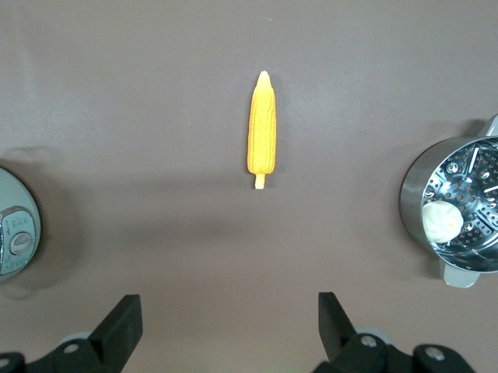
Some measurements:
1. TCP to the cob, side/vertical/depth components?
Right 3.3 cm; up 9.7 cm; forward 37.7 cm.
